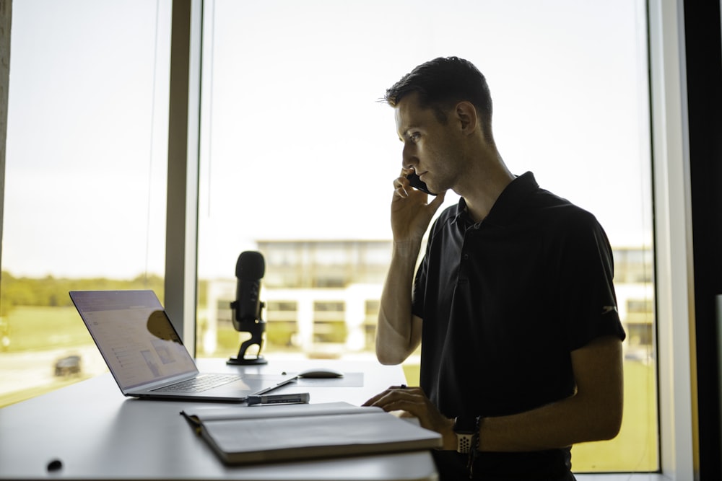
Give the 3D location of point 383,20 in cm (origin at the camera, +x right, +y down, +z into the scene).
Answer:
(10, -96, 248)

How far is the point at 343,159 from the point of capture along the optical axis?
8.01 ft

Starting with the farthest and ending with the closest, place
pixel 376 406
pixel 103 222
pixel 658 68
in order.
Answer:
pixel 658 68, pixel 103 222, pixel 376 406

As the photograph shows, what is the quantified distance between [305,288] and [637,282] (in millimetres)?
1400

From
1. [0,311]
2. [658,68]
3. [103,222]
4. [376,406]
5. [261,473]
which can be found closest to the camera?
[261,473]

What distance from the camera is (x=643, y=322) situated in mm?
2391

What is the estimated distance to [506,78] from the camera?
2428mm

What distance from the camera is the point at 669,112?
2.33 meters

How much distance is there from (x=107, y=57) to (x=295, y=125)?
2.53 feet

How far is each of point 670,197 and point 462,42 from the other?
3.50 feet

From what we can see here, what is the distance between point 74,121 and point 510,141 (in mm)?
1635

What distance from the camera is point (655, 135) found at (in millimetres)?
2406

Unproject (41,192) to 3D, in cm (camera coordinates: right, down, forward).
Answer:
(-91, -14, 163)

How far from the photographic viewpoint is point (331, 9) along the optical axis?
8.23 feet

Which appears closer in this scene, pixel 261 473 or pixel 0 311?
pixel 261 473

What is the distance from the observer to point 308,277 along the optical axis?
2.46 m

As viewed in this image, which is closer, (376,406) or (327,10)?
(376,406)

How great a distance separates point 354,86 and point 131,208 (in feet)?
3.44

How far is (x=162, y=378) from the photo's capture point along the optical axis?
1455mm

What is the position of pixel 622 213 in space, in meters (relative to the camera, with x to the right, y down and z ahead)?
(1.09, -0.11, 2.39)

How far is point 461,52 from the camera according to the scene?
2439 mm

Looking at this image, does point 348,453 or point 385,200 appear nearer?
point 348,453

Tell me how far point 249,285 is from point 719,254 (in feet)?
6.02
